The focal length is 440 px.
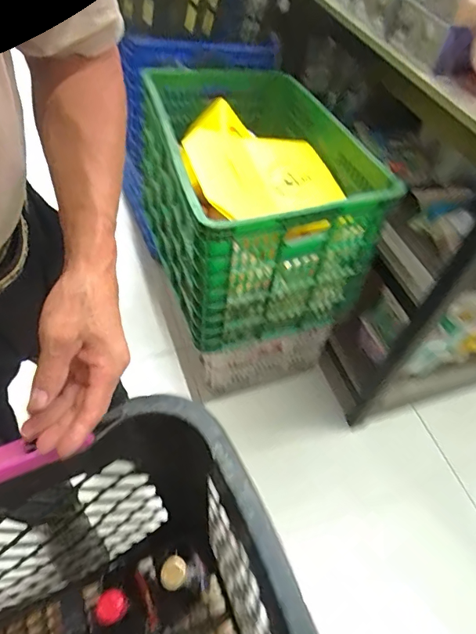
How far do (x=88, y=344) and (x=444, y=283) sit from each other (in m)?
0.902

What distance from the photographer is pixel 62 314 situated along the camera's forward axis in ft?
1.040

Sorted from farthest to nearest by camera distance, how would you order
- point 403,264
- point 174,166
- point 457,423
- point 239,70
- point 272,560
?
point 457,423
point 239,70
point 403,264
point 174,166
point 272,560

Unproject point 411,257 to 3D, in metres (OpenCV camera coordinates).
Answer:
(0.375, -0.128, 0.944)

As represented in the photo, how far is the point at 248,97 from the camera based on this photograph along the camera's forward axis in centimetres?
113.0

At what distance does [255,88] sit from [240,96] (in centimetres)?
5.7

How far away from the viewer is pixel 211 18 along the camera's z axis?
3.631 ft

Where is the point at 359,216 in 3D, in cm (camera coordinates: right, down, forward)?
(23.9, -19.7, 85.7)

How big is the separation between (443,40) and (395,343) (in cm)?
65.6

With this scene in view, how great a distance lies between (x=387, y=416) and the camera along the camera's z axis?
126.4 centimetres

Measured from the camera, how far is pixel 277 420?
1392 mm

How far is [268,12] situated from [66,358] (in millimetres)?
1193

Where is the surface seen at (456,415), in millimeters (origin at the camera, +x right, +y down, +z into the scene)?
(903, 407, 1810)

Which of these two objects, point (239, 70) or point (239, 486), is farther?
point (239, 70)

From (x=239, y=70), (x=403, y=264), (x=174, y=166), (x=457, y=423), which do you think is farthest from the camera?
(x=457, y=423)

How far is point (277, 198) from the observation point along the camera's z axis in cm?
93.7

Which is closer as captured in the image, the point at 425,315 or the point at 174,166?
the point at 174,166

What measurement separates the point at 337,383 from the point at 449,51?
2.889ft

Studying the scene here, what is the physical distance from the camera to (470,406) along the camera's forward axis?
1.760 m

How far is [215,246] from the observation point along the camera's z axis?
0.755 meters

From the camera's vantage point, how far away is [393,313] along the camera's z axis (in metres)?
1.065

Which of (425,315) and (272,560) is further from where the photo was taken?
(425,315)

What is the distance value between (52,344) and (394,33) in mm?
844
